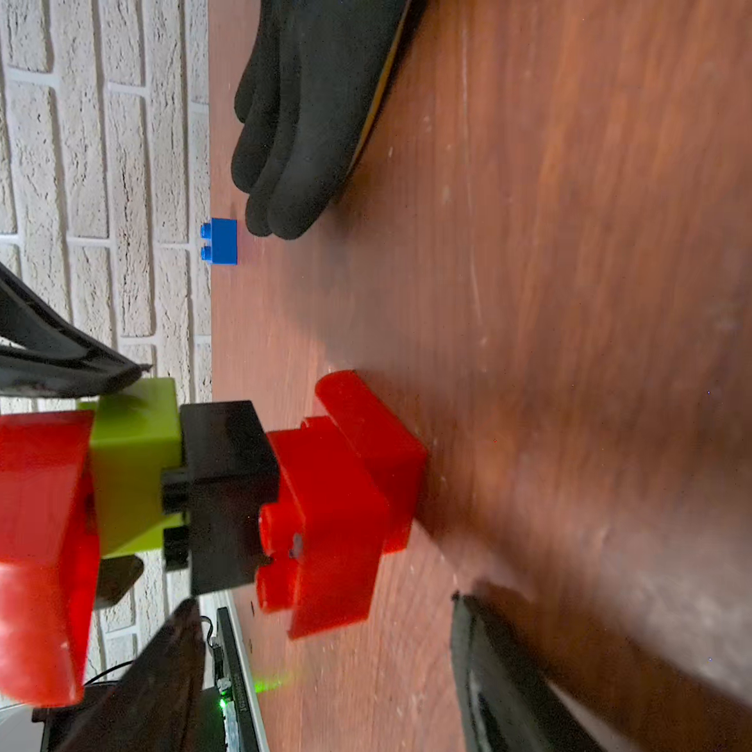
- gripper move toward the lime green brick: 1.9 inches left, 1.2 inches up and 1.0 inches forward
